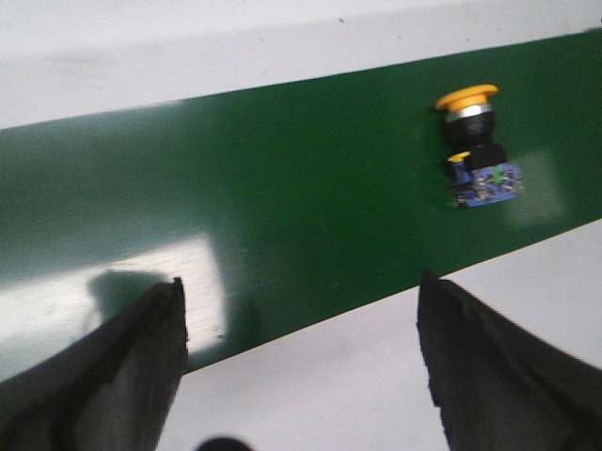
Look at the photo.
Is it pixel [553, 354] or pixel [222, 241] that's farther from the camera? pixel [222, 241]
i need the depth for pixel [336, 229] 29.0 cm
I'd like to know the distance between pixel [553, 354] and pixel [315, 218]. 21.3 cm
Could you figure out which of pixel [72, 283] and pixel [315, 218] is farther away? pixel [315, 218]
Distance, pixel [46, 170] to pixel [336, 229]? 16.6 cm
